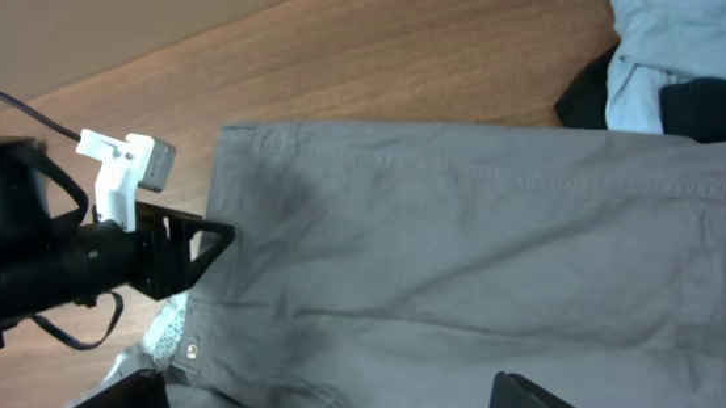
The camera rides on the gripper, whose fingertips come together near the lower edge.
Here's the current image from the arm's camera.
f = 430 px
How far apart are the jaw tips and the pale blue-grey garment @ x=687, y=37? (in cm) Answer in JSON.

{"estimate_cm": 42.0}

